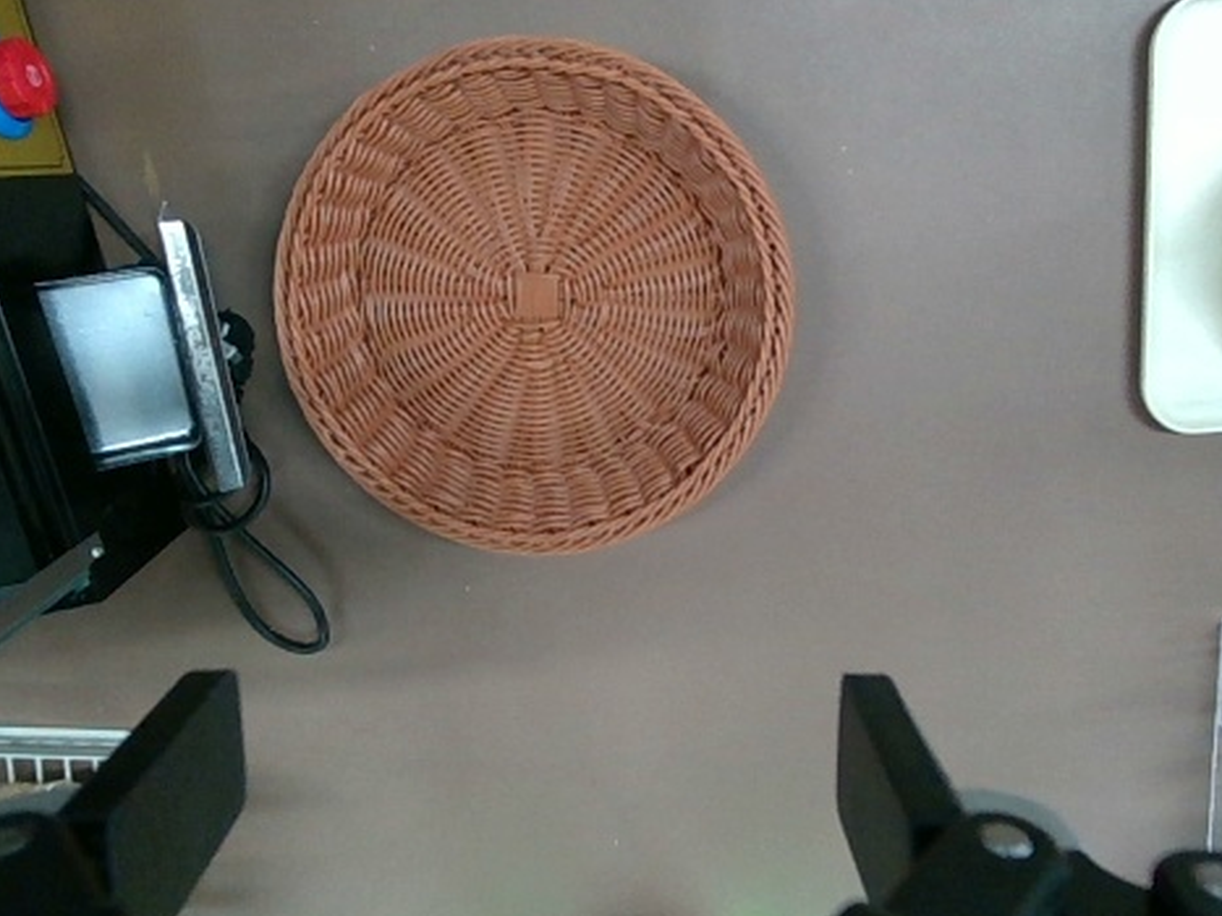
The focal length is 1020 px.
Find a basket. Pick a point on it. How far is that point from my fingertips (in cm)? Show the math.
Where the fingertips would meet: at (549, 687), depth ≈ 16.3 cm
Basket: at (532, 268), depth ≈ 60.5 cm
Forward = object depth − fingertip depth = 60.5 − 16.3 = 44.2 cm
Right of the fingertips ≈ -4.3 cm
Down from the fingertips ≈ -10.8 cm
Straight-line distance = √(forward² + right² + down²) = √(44.2² + (-4.3)² + (-10.8)²) = 45.7 cm
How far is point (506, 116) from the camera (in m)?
0.58
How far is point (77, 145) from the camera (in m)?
0.61
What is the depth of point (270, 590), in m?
0.67
